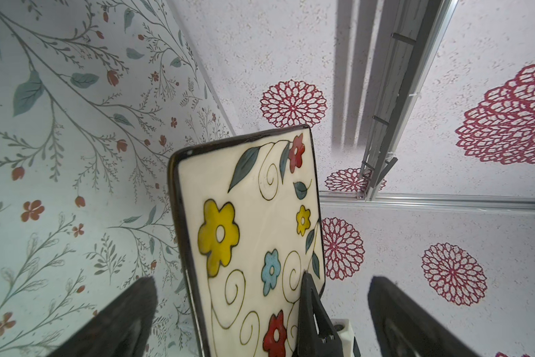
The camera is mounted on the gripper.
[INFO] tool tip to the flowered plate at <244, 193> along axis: 3.3 inches
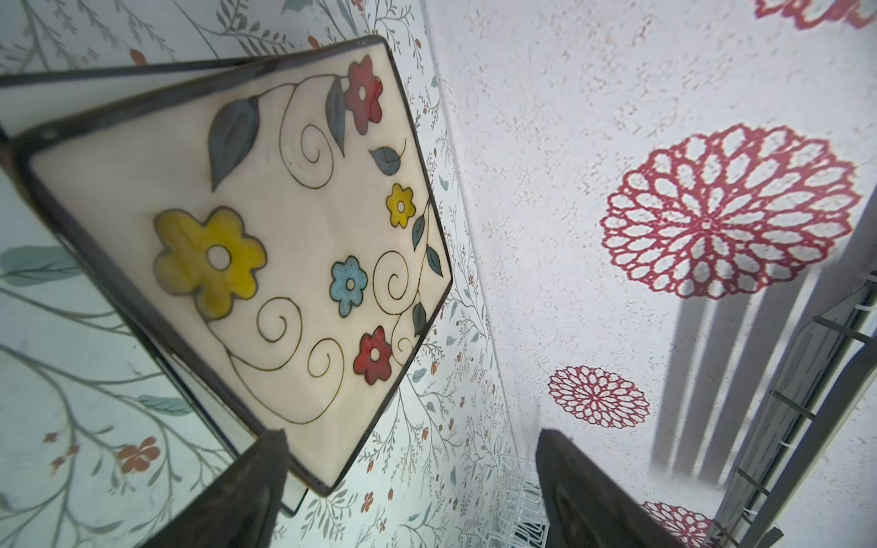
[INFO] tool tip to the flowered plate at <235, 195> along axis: 3.3 inches
